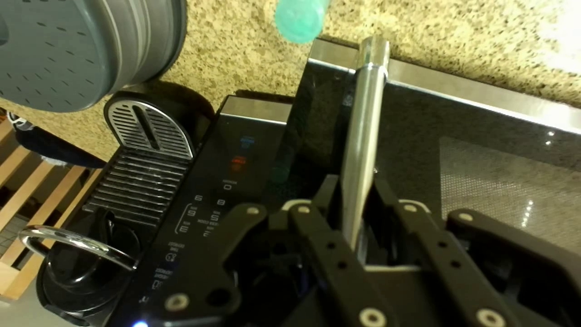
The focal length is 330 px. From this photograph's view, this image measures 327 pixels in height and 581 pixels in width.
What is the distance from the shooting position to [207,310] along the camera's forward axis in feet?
0.271

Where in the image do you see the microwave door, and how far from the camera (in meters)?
(408, 108), 0.214 meters

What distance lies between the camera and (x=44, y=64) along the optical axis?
0.267 meters

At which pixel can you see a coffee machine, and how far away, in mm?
[136, 181], 362 mm

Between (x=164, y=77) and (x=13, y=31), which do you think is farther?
(x=164, y=77)

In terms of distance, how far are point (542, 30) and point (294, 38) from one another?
7.80 inches

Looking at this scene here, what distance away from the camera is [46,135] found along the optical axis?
0.744 m

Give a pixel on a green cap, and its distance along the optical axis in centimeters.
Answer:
[300, 19], 15.3 centimeters

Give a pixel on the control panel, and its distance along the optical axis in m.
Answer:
(226, 181), 0.266 m

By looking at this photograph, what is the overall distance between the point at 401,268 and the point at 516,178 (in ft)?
0.561

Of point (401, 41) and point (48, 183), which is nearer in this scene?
point (401, 41)

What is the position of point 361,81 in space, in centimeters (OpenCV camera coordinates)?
(3.7, -4.5, 18.0)

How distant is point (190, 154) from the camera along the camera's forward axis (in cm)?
36.4

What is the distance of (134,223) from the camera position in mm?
332

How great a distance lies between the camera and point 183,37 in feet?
1.017

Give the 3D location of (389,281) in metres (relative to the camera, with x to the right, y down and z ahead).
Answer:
(0.027, 0.033, 0.092)

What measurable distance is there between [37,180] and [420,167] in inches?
38.41

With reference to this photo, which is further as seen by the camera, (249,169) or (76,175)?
(76,175)

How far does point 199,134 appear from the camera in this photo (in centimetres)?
35.9

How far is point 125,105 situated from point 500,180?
32.6 centimetres

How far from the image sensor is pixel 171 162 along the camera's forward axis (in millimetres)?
375
